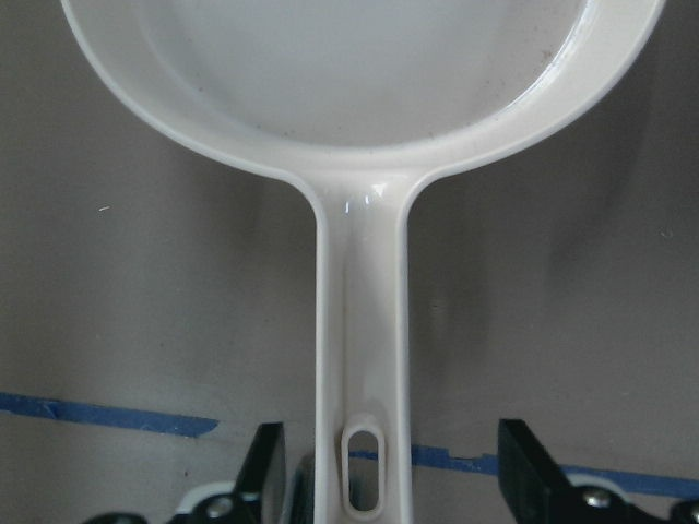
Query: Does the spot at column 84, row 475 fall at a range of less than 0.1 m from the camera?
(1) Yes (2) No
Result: (2)
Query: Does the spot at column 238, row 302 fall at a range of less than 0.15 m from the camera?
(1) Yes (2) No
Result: (2)
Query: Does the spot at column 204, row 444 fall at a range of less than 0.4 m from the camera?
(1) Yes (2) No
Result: (1)
